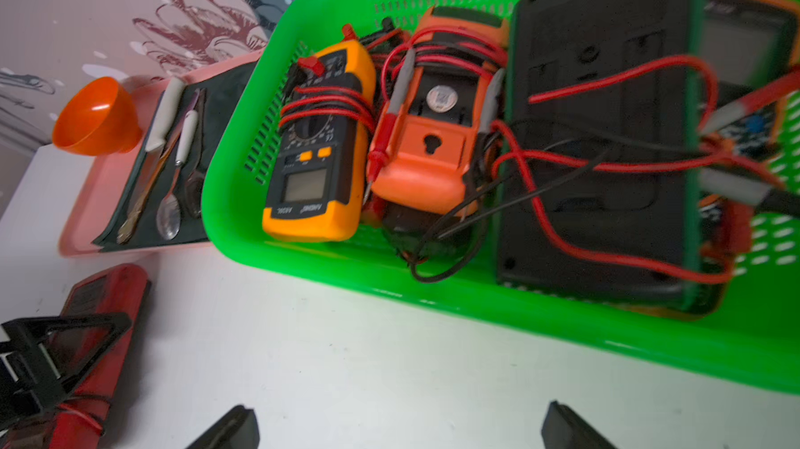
**Which way should the gripper move sideways to back away from the black-backed multimeter located at <313, 202>, left or right, from the camera's view?**
right

**In the camera's view, which direction should the gripper travel to reach the black-backed multimeter located at <313, 202>, left or right?**
left

